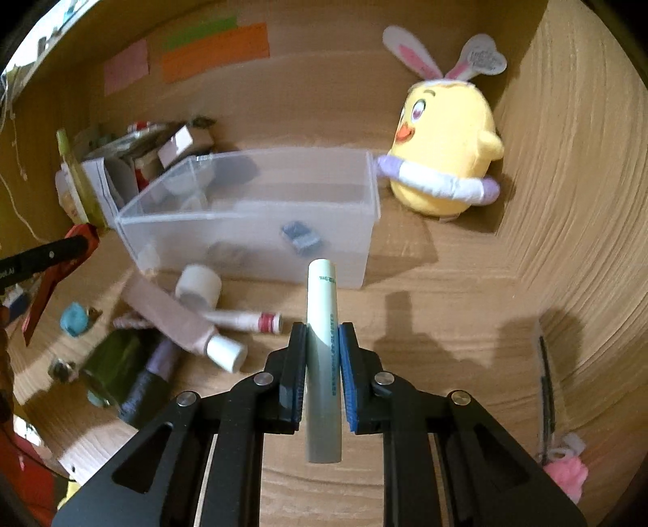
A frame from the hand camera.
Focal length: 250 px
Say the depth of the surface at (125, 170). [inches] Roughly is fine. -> 11 in
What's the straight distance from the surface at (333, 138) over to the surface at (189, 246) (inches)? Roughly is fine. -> 11 in
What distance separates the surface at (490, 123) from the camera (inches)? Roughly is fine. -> 7 in
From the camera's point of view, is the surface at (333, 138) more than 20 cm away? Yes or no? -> Yes
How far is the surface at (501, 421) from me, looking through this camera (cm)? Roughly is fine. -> 12 cm
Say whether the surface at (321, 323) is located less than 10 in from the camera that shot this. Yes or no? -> Yes
